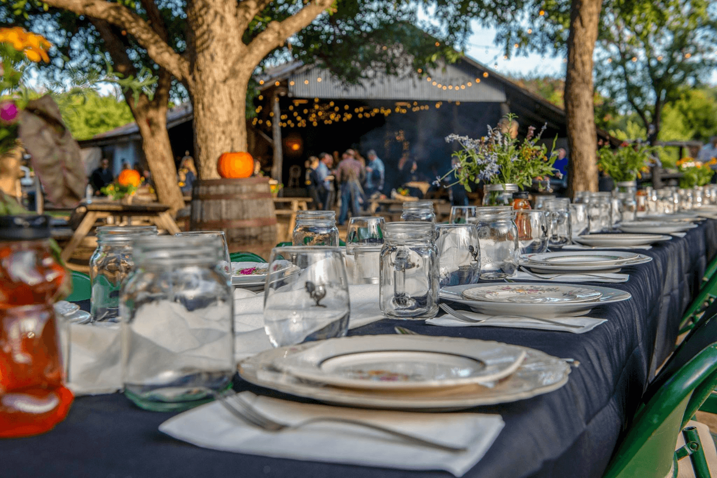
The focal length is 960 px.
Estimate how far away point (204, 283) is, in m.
0.75
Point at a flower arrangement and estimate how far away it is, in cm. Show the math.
Location: (501, 156)
Endpoints: (437, 177), (556, 152)
Apparent size = sqrt((556 - 437)^2 + (177 - 152)^2) = 122 px
Real size: about 28.2 cm
Depth = focal length * real size / apparent size = 960 * 28.2 / 122 = 221.9 cm
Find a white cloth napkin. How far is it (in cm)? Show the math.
Location: (518, 321)
Endpoints: (426, 320), (606, 320)
Apparent size = 606 - 426 = 180 px
Real size: about 19.1 cm
Depth = focal length * real size / apparent size = 960 * 19.1 / 180 = 101.9 cm
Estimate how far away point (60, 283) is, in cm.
70.4
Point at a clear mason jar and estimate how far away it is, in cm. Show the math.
Location: (177, 324)
Endpoints: (173, 410), (180, 237)
Apparent size = sqrt((180 - 173)^2 + (410 - 237)^2) = 173 px
Real size: about 13.4 cm
Depth = focal length * real size / apparent size = 960 * 13.4 / 173 = 74.4 cm
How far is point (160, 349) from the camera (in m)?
0.74
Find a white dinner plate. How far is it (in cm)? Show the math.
Location: (425, 398)
Endpoints: (241, 375), (562, 384)
Apparent size = sqrt((562 - 241)^2 + (384 - 375)^2) = 321 px
Real size: about 23.9 cm
Depth = focal length * real size / apparent size = 960 * 23.9 / 321 = 71.5 cm
